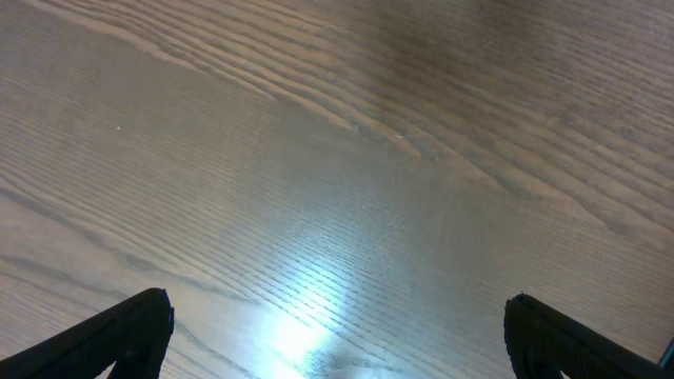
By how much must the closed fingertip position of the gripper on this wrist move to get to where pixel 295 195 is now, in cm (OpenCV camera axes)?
(-3.9, -2.9, 21.5)

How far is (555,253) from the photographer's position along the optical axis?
0.929ft

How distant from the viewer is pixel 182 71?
1.048 feet

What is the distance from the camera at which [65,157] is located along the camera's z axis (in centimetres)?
34.1

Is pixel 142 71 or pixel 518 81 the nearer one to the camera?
pixel 518 81

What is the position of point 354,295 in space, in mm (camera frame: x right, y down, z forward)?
(13, 95, 308)

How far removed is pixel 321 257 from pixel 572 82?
25.6 centimetres

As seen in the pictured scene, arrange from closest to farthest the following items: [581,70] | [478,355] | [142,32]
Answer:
[581,70] → [478,355] → [142,32]

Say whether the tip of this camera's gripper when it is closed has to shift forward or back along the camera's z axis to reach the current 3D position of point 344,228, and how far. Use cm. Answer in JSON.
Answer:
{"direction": "forward", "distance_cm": 21.1}

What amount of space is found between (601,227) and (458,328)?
0.144 metres

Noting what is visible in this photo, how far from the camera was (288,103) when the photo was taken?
1.009 ft

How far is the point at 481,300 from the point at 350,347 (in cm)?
12.4

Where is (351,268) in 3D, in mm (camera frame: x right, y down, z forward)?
(10, 71, 307)

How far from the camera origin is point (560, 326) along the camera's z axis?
7.3cm

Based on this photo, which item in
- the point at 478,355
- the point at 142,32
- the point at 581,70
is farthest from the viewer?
the point at 142,32

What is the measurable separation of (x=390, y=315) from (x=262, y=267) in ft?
0.406

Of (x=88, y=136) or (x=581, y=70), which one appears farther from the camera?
(x=88, y=136)

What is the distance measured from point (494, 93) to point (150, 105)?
0.313m

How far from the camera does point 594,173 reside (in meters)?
0.276

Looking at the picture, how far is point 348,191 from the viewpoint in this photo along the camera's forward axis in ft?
0.997

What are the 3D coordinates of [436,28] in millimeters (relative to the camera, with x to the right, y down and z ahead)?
(82, -136, 287)

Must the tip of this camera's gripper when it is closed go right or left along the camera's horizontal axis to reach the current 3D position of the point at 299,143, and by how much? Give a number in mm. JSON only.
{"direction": "left", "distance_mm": 35}

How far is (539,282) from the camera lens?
0.286 meters

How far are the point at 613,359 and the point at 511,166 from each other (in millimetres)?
248

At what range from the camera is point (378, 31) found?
0.294 metres

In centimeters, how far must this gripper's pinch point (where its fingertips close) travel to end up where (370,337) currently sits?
23.6

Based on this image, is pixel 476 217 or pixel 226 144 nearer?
pixel 476 217
